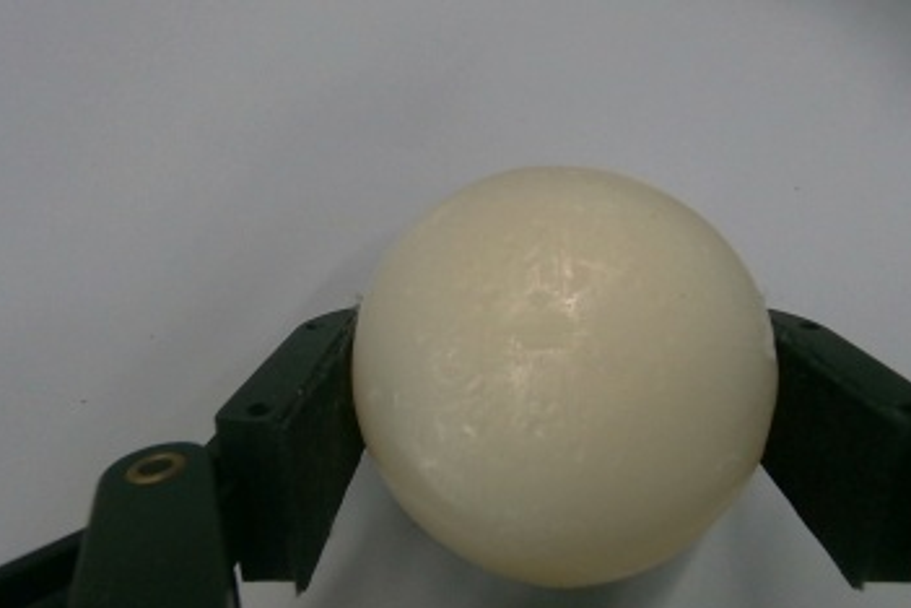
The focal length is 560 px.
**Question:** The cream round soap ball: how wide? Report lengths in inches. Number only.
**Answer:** 2.3

